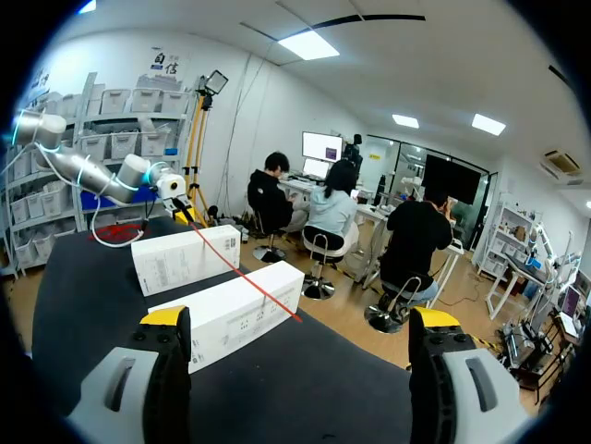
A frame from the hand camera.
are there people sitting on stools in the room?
yes, there are.
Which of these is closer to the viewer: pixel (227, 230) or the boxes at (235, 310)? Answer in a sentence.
For pixel (227, 230) versus the boxes at (235, 310), closer to the camera is the boxes at (235, 310).
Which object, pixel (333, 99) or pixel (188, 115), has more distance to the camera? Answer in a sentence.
In terms of distance to the camera, between pixel (333, 99) and pixel (188, 115) the larger belongs to pixel (333, 99).
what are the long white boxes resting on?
they're resting on a dark table surface.
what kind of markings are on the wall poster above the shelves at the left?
it has large dark characters printed on a light background.
